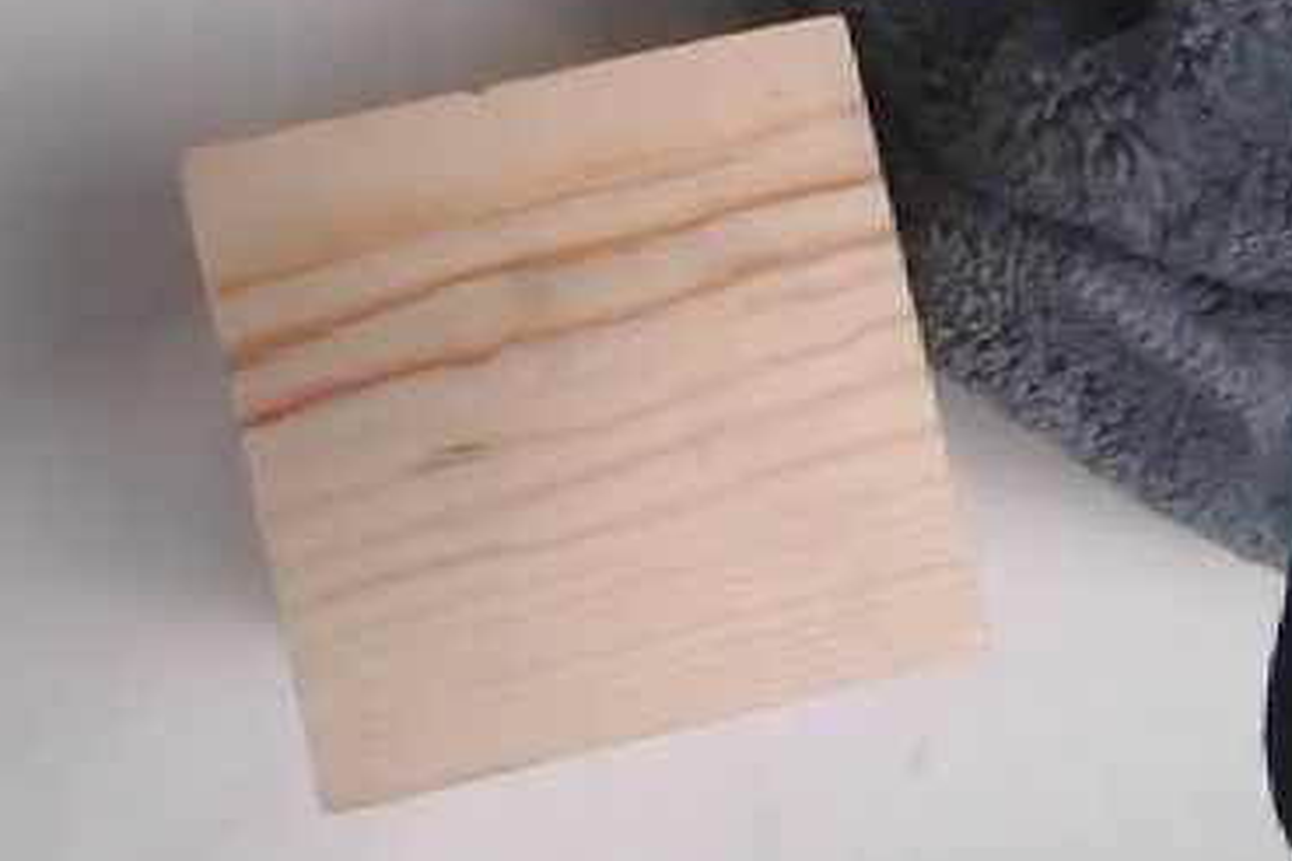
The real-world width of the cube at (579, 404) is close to 77 millimetres.
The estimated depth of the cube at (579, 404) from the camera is 193 millimetres.
